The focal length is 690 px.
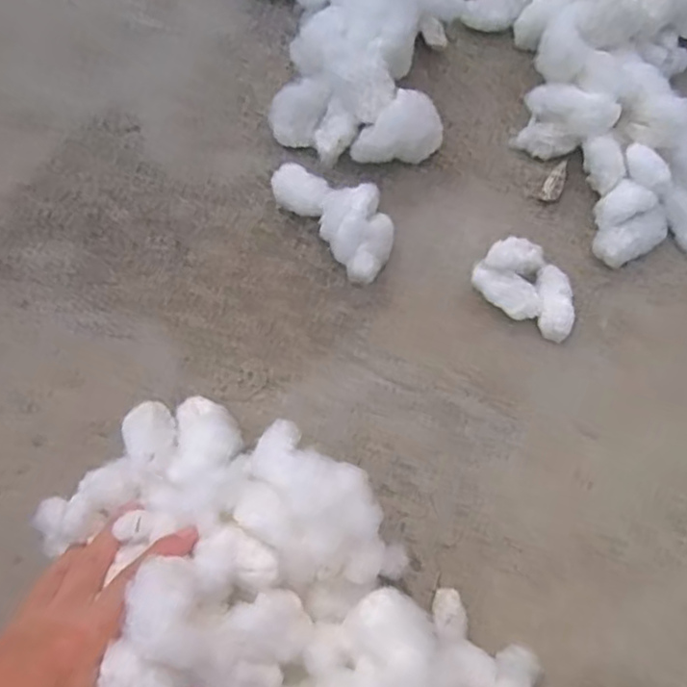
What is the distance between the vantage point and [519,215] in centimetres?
54.6

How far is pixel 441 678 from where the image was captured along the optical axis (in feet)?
1.277

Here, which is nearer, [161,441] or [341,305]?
[161,441]

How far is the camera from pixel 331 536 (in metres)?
0.417

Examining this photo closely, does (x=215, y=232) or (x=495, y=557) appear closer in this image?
(x=495, y=557)

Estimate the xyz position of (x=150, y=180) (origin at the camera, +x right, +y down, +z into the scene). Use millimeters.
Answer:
(-155, -131, 555)

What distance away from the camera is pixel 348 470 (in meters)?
0.431

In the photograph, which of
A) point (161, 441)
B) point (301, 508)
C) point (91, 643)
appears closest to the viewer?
point (91, 643)

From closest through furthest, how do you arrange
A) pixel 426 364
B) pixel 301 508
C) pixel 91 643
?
pixel 91 643, pixel 301 508, pixel 426 364

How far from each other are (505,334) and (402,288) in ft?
0.278

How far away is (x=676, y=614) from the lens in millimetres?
473

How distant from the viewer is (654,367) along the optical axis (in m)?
0.514

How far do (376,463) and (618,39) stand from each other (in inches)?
15.12

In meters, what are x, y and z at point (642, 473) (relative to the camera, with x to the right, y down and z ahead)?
(0.213, 0.093, 0.494)

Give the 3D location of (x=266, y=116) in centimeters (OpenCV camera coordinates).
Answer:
(-6.3, -18.3, 55.7)

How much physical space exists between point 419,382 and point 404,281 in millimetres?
79

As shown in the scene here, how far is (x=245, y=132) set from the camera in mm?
567

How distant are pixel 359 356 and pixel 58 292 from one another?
9.26 inches

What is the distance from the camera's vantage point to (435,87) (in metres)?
0.579

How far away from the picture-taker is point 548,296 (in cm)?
50.6

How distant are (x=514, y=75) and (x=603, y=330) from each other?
0.229 meters

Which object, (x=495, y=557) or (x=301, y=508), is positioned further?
(x=495, y=557)

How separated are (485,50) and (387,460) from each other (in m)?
0.354
